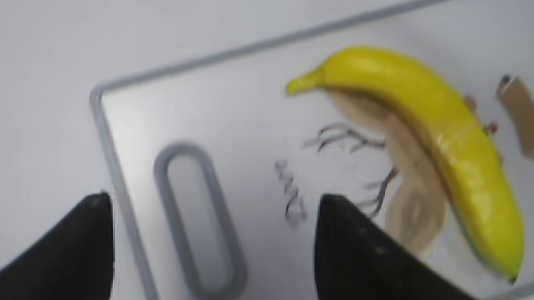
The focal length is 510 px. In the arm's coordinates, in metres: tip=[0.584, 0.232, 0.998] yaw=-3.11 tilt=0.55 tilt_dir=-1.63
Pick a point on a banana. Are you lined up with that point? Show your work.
Banana: at (387, 76)
Where the gripper would land: (189, 208)
Error right in the picture: about 0.126 m
Error up in the picture: about 0.086 m
Picture right, in the arm's axes = (cos(yaw), sin(yaw)) = (cos(-3.11), sin(-3.11)) = (-1.000, -0.032)
Picture up, in the arm's axes = (-sin(yaw), cos(yaw)) = (0.032, -1.000)
Move = error right * picture right + error up * picture up = 0.126 * (-1.000, -0.032) + 0.086 * (0.032, -1.000) = (-0.123, -0.090) m
New position = tip + move = (0.584, 0.232) + (-0.123, -0.090) = (0.461, 0.142) m
Distance to move = sqrt((-0.123)^2 + (-0.090)^2) = 0.152 m
Lined up (within 0.02 m)? 0.152 >= 0.02, so no
